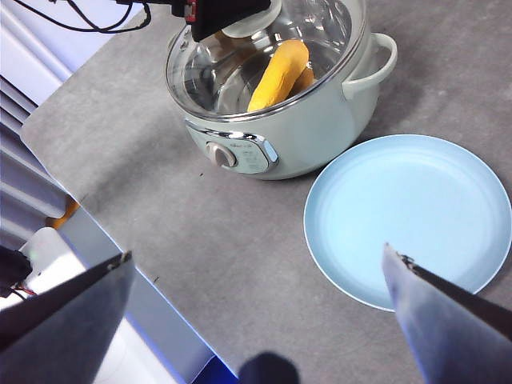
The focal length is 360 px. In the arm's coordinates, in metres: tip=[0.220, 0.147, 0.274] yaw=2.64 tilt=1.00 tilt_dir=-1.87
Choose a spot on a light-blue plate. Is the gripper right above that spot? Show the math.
Light-blue plate: pixel (413, 192)
Spot straight below the gripper: (340, 369)
Gap right in the picture ~ 0.101 m
Gap up in the picture ~ 0.172 m
Picture right, in the arm's axes = (cos(yaw), sin(yaw)) = (cos(2.64), sin(2.64)) = (-0.877, 0.481)
Picture up, in the arm's axes = (-sin(yaw), cos(yaw)) = (-0.481, -0.877)
Move = gap right * picture right + gap up * picture up = 0.101 * (-0.877, 0.481) + 0.172 * (-0.481, -0.877) = (-0.171, -0.102) m
Target = tip + move = (0.220, 0.147) + (-0.171, -0.102) = (0.049, 0.045) m
Distance to move = sqrt((-0.171)**2 + (-0.102)**2) = 0.199 m
Lined up (within 0.02 m)? 0.199 >= 0.02, so no
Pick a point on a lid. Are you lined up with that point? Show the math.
Lid: pixel (216, 72)
Spot straight below the gripper: (340, 369)
Gap right in the picture ~ -0.118 m
Gap up in the picture ~ 0.361 m
Picture right, in the arm's axes = (cos(yaw), sin(yaw)) = (cos(2.64), sin(2.64)) = (-0.877, 0.481)
Picture up, in the arm's axes = (-sin(yaw), cos(yaw)) = (-0.481, -0.877)
Move = gap right * picture right + gap up * picture up = -0.118 * (-0.877, 0.481) + 0.361 * (-0.481, -0.877) = (-0.070, -0.373) m
Target = tip + move = (0.220, 0.147) + (-0.070, -0.373) = (0.150, -0.226) m
Distance to move = sqrt((-0.070)**2 + (-0.373)**2) = 0.380 m
Lined up (within 0.02 m)? 0.380 >= 0.02, so no
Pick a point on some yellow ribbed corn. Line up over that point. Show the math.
Yellow ribbed corn: pixel (289, 62)
Spot straight below the gripper: (340, 369)
Gap right in the picture ~ -0.014 m
Gap up in the picture ~ 0.334 m
Picture right, in the arm's axes = (cos(yaw), sin(yaw)) = (cos(2.64), sin(2.64)) = (-0.877, 0.481)
Picture up, in the arm's axes = (-sin(yaw), cos(yaw)) = (-0.481, -0.877)
Move = gap right * picture right + gap up * picture up = -0.014 * (-0.877, 0.481) + 0.334 * (-0.481, -0.877) = (-0.148, -0.300) m
Target = tip + move = (0.220, 0.147) + (-0.148, -0.300) = (0.072, -0.153) m
Distance to move = sqrt((-0.148)**2 + (-0.300)**2) = 0.335 m
Lined up before moving (within 0.02 m)? 0.335 >= 0.02, so no
